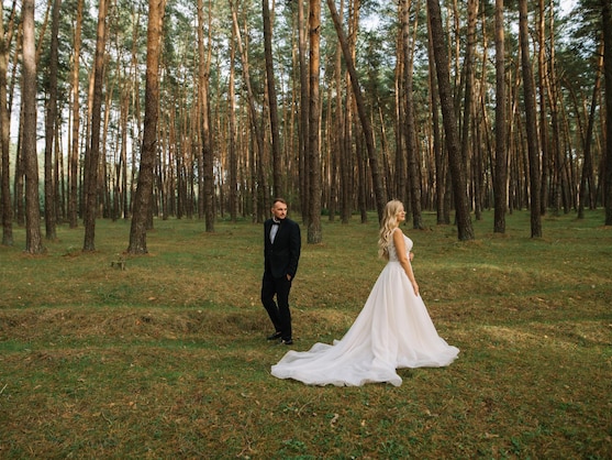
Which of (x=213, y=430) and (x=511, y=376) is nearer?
(x=213, y=430)

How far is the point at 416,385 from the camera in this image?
504cm

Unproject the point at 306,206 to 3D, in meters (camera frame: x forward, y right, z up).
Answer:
(22.72, -0.01, 1.20)

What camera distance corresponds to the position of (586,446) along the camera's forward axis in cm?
381

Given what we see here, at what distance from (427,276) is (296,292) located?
3.19 m

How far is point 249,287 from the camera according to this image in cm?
992

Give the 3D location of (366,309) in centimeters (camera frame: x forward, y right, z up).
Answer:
(600, 80, -107)

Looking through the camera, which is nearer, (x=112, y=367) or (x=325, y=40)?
(x=112, y=367)

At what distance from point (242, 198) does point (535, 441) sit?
39.2 metres

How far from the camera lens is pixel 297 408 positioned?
4.45 m

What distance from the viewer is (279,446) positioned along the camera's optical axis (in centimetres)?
386

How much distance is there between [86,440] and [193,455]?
101 cm

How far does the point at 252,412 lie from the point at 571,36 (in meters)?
26.4

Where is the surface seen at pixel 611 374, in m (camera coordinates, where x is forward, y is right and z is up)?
(5.37, 3.59, -1.70)

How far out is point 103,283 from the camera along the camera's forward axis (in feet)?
32.2

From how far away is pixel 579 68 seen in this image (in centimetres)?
2698

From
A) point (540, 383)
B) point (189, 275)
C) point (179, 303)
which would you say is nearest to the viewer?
point (540, 383)

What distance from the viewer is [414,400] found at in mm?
4681

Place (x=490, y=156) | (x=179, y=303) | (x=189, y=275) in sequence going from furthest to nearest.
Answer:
(x=490, y=156) → (x=189, y=275) → (x=179, y=303)

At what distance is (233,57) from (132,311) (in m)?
24.4

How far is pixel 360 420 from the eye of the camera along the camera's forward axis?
4.23m

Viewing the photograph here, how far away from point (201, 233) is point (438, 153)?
44.0 ft
